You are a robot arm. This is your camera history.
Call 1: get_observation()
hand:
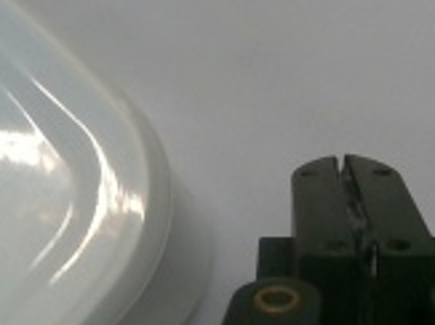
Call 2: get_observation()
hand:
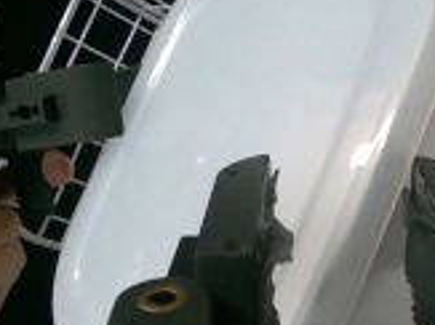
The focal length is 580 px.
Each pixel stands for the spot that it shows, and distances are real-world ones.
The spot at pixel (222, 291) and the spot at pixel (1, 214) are 24.0cm apart.
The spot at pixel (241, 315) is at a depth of 7.7cm.
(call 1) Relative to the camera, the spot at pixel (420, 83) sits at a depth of 17.4cm.
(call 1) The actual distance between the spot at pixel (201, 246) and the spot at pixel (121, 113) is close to 5.3cm.
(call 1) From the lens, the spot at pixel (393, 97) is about 17.5cm away.
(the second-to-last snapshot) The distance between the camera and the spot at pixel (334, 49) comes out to 18.5cm.
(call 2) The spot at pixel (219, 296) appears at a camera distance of 7.7cm.
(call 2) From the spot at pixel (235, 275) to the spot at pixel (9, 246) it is 25.1cm.
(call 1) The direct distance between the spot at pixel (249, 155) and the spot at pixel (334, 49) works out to 4.5cm.
